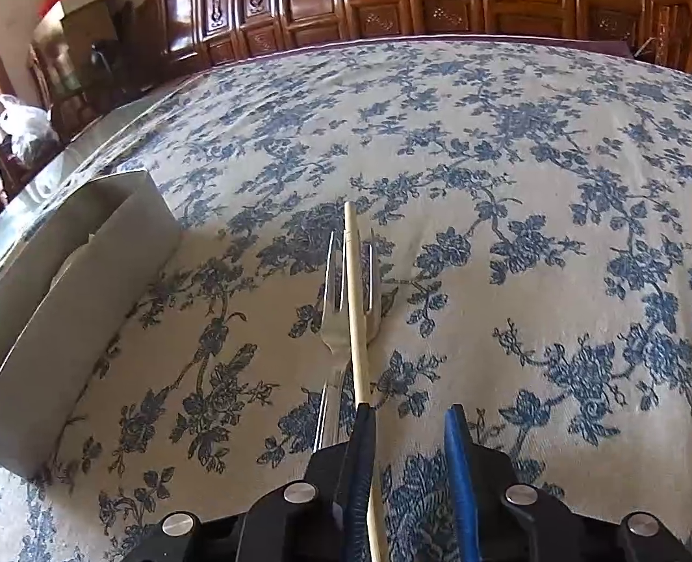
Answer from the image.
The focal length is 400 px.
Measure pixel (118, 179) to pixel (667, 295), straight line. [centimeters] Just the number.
35.8
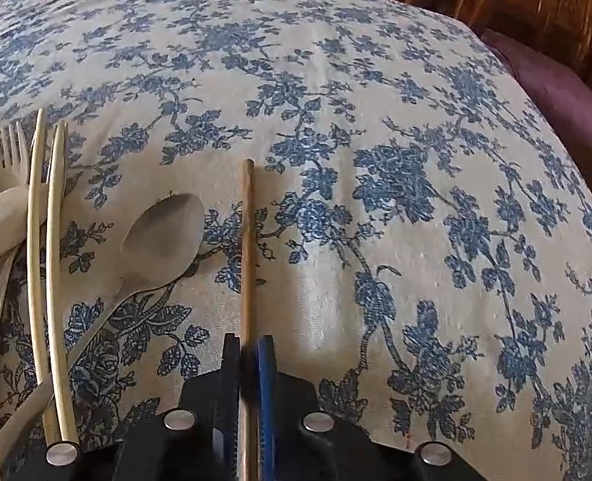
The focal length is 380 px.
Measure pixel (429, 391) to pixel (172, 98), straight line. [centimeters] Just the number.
22.0
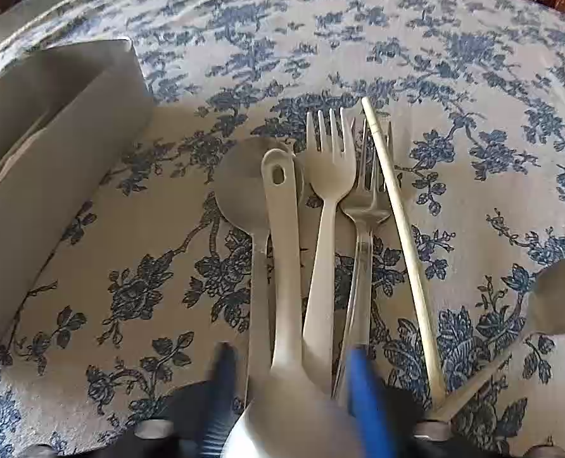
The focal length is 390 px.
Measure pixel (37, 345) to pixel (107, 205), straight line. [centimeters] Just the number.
8.4
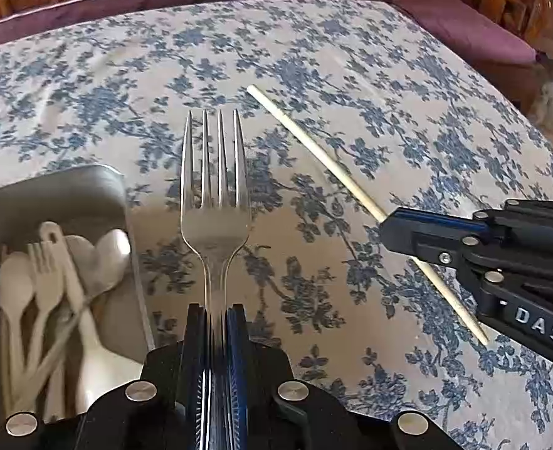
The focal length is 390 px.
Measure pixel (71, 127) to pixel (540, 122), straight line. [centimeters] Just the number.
179.9
